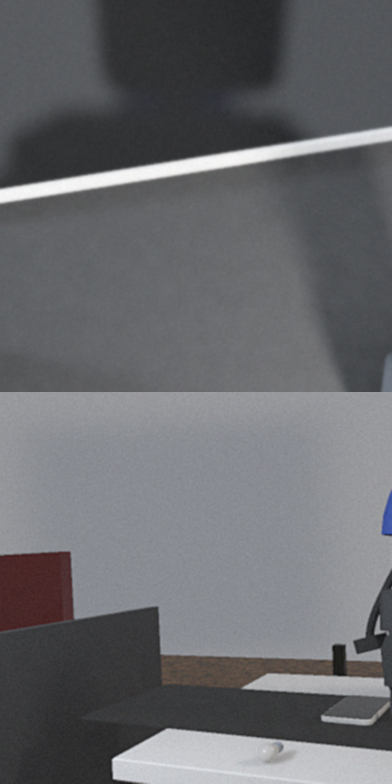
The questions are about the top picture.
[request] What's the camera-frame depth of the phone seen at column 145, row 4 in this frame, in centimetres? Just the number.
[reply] 7.6
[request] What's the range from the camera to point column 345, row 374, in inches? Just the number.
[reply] 3.9
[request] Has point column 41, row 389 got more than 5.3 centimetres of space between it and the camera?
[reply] yes
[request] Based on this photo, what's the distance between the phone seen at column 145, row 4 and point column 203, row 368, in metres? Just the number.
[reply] 0.058
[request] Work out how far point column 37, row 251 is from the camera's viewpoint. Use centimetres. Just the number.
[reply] 9.4
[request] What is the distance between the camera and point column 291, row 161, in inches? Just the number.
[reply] 3.6
